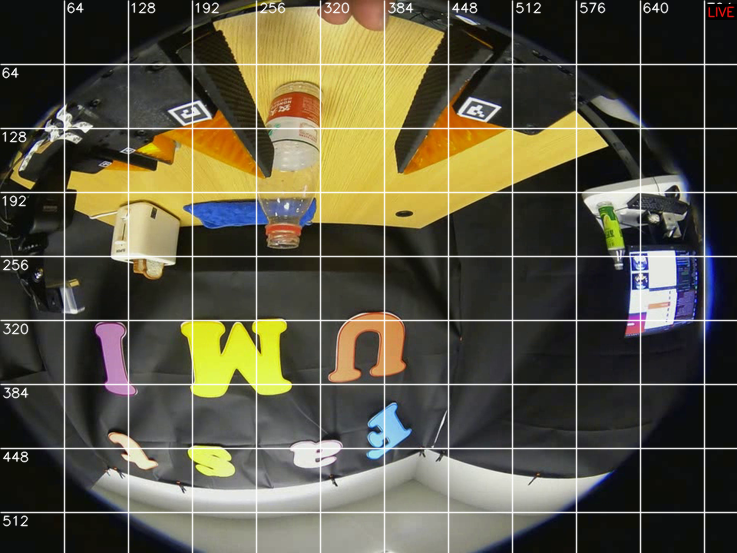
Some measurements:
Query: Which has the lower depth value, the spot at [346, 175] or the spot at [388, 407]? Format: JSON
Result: {"result": "spot at [346, 175]"}
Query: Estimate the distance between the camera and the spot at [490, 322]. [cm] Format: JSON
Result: {"result_cm": 82.7}
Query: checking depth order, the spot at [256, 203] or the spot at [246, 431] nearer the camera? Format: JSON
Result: {"result": "spot at [256, 203]"}
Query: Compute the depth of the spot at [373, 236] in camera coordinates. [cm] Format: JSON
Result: {"result_cm": 79.4}
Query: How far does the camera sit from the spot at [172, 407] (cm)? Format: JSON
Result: {"result_cm": 50.1}
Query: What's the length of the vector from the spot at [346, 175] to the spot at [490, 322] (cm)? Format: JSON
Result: {"result_cm": 76.0}
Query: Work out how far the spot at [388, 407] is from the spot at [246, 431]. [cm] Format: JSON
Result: {"result_cm": 58.3}
